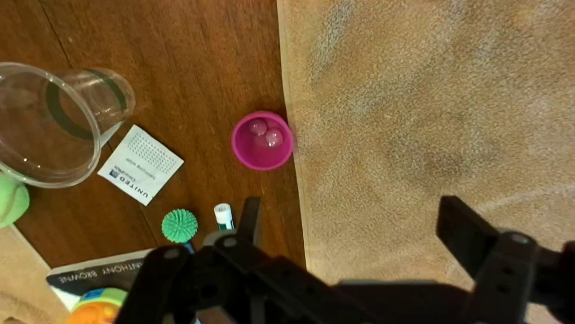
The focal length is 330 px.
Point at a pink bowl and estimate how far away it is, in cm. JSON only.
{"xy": [265, 157], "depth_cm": 35.1}
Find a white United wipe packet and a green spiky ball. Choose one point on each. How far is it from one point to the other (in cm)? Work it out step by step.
White United wipe packet: pixel (140, 165), depth: about 36.9 cm
Green spiky ball: pixel (179, 226), depth: about 37.8 cm
Difference across the image: about 8.1 cm
Depth difference = 37.8 - 36.9 = 0.9 cm
Distance = sqrt(difference across the image^2 + depth difference^2) = sqrt(8.1^2 + 0.9^2) = 8.1 cm
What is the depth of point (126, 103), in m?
0.314
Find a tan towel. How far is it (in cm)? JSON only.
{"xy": [426, 113], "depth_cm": 33.4}
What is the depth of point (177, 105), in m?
0.342
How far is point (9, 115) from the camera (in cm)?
26.3
